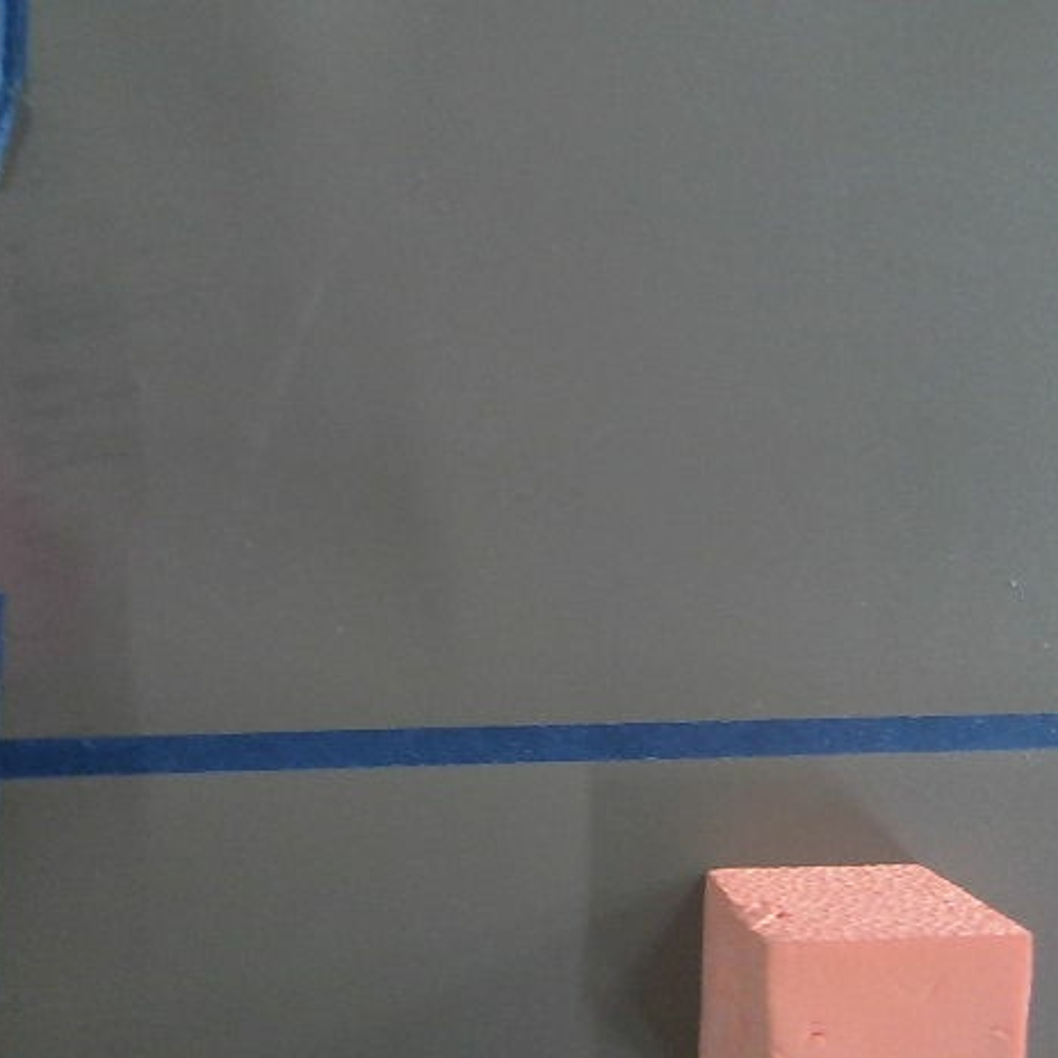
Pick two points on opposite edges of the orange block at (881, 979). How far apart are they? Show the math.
Actual size ≈ 7.9 cm
Edges: (703, 979), (1031, 979)
Apparent size = 1031 - 703 = 328 px
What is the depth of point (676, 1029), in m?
0.27
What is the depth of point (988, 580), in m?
0.29
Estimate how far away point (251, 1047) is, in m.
0.26
